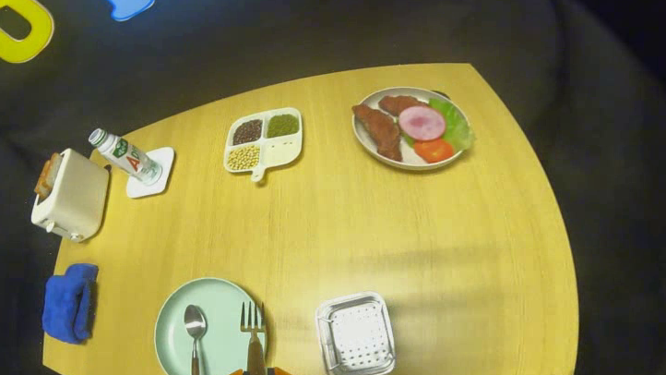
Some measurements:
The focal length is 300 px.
<question>Which one is closer to the lens, the pale green round plate located at [219, 329] or the surface at [360, 366], in this image?
1) the pale green round plate located at [219, 329]
2) the surface at [360, 366]</question>
<answer>2</answer>
<question>what depth is the surface at [286, 124] at
1) 15.9 inches
2) 23.6 inches</question>
<answer>2</answer>
<question>How far is the surface at [413, 69] from where the picture was taken?
1) 16.1 inches
2) 25.5 inches</question>
<answer>2</answer>
<question>I'd like the distance from the camera to the surface at [429, 371].
1) 5.8 inches
2) 12.1 inches
3) 2.8 inches</question>
<answer>2</answer>
<question>Can you tell me whether the surface at [63, 172] or the surface at [426, 248] is closer to the camera?
1) the surface at [63, 172]
2) the surface at [426, 248]</question>
<answer>2</answer>
